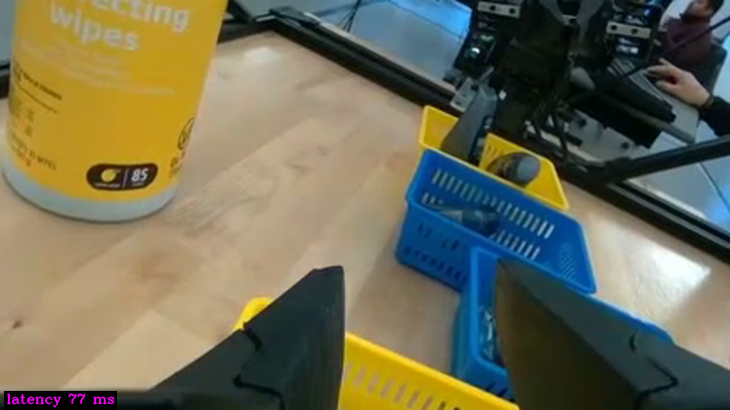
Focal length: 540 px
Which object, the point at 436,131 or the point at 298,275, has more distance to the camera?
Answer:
The point at 436,131 is the more distant one.
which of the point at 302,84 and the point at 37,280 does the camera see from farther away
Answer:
That would be the point at 302,84.
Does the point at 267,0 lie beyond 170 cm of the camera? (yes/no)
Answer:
Yes
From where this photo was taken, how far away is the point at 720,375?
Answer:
The depth is 6.3 cm.
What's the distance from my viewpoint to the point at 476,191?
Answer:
Around 48.3 cm.
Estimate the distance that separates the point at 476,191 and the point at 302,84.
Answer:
About 27.4 cm apart.
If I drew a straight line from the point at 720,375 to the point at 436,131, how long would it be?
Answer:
Straight line: 52.3 cm.
